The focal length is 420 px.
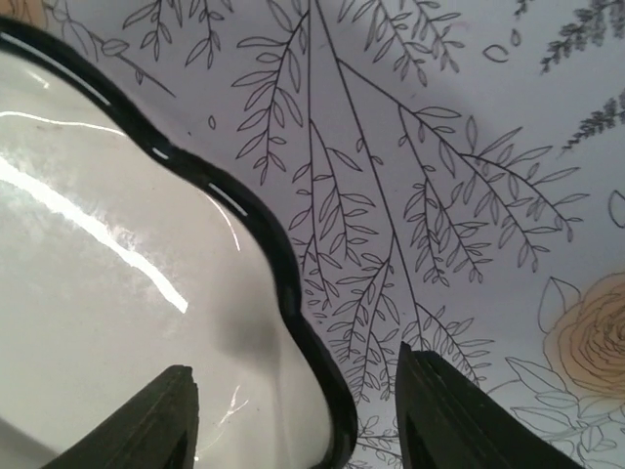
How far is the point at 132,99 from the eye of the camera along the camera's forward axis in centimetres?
9.4

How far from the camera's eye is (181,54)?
0.296 feet

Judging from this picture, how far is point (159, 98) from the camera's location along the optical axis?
0.308ft

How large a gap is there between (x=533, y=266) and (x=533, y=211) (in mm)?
14

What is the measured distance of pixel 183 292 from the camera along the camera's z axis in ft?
0.355

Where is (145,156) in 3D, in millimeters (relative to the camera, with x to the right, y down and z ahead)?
(-40, -18, 97)

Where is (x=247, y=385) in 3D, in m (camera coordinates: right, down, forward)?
(-0.019, 0.043, 0.118)

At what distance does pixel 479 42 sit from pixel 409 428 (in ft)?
0.270

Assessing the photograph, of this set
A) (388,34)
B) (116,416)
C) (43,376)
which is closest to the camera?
(116,416)

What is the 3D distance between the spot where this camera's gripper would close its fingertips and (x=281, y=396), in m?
0.028

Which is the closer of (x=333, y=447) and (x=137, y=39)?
(x=137, y=39)

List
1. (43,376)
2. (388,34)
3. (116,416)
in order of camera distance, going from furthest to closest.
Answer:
(43,376), (388,34), (116,416)

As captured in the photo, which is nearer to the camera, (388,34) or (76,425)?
(388,34)

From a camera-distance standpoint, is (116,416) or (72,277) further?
(72,277)

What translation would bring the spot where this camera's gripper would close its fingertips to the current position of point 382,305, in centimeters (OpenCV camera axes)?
(2.2, -1.6, 1.6)

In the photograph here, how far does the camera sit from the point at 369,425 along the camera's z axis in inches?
4.94

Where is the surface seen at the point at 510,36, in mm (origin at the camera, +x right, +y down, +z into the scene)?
(40, -40, 87)

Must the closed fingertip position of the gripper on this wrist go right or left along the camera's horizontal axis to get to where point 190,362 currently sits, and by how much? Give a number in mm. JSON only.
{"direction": "left", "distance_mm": 30}

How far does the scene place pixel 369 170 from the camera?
0.322 feet

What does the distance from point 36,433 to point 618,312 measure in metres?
0.167

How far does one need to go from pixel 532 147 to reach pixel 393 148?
30 millimetres

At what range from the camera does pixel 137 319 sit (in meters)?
0.110

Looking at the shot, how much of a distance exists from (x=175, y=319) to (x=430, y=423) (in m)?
0.068

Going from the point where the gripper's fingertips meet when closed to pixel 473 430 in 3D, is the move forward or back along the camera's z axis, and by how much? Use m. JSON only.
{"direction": "back", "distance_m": 0.034}

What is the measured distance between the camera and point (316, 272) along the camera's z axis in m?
0.108

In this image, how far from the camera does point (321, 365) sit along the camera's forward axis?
0.388 ft
